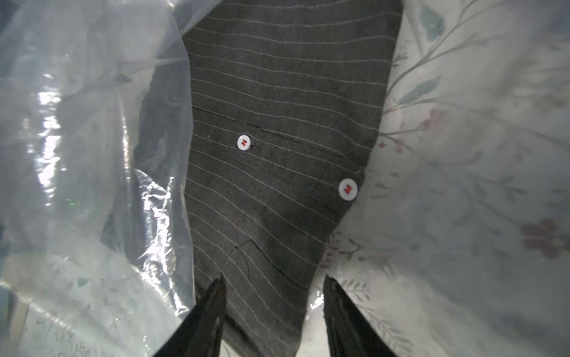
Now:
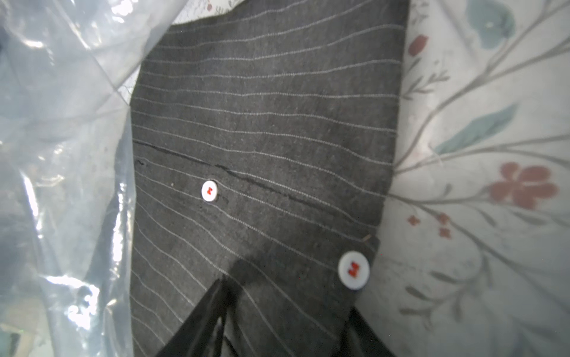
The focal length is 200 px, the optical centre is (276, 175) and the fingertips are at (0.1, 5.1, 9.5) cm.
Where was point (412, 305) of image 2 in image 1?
[378, 193]
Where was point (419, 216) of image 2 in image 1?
[385, 142]
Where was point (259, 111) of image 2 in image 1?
[286, 85]
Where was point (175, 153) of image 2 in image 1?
[207, 111]
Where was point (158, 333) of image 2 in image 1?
[197, 243]
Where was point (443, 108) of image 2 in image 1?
[403, 76]
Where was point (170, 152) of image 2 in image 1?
[204, 110]
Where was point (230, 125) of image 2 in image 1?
[260, 94]
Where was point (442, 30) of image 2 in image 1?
[406, 27]
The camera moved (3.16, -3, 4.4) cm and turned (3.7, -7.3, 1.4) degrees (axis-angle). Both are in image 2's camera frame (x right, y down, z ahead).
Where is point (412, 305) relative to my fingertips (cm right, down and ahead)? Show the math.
Same point in image 1: (378, 193)
Lens distortion: small
With the camera's turn undone = (378, 193) rotated by (-3.7, 7.3, -1.4) degrees = (414, 205)
Shift in y = 205 − 305 = -100 px
Pixels from centre = 205 − 175 = 30 px
Depth = (focal length × move down − pixels from centre × move ahead) ÷ shift = (200 × (-3) − 30 × 4.4) ÷ (-100) = (-600 − 132) ÷ (-100) = -732 ÷ (-100) = 7.3 cm
Right of the camera ≈ 5.0 cm
Down from the camera ≈ 4.5 cm
From the fingertips = (right, down, depth) − fingertips = (5.0, 4.5, 7.3) − (0.1, 5.1, 9.5) = (4.9, -0.6, -2.2) cm
Between the fingers? maybe
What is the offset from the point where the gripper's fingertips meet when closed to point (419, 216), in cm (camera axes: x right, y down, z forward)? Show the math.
Same point in image 1: (385, 142)
Lens distortion: small, but non-square pixels can throw off triangulation
Depth by eye ≈ 8.3 cm
Right of the camera = (x − centre x) × depth ÷ focal length = (419 − 276) × 8.3 ÷ 200 = 5.9 cm
Down from the camera = (y − centre y) × depth ÷ focal length = (216 − 175) × 8.3 ÷ 200 = 1.7 cm
From the fingertips = (right, down, depth) − fingertips = (5.9, 1.7, 8.3) − (0.1, 5.1, 9.5) = (5.8, -3.4, -1.2) cm
Between the fingers? no
